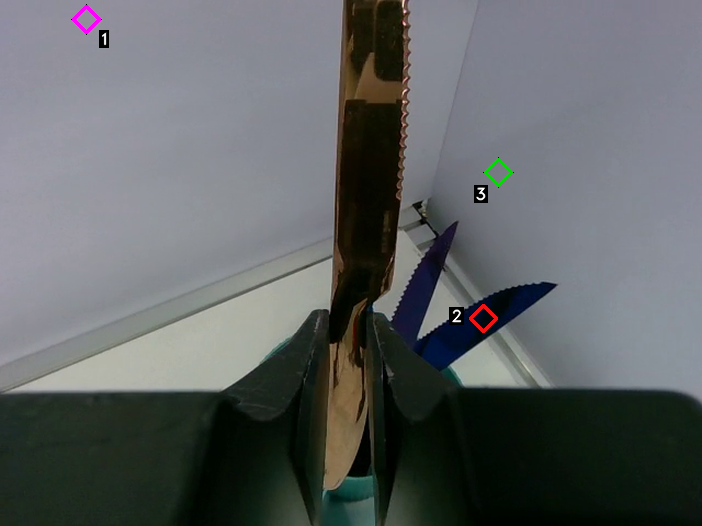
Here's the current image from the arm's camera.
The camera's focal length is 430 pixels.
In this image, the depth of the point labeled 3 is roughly 15.0 inches.
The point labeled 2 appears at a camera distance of 7.9 inches.
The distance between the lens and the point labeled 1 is 8.7 inches.
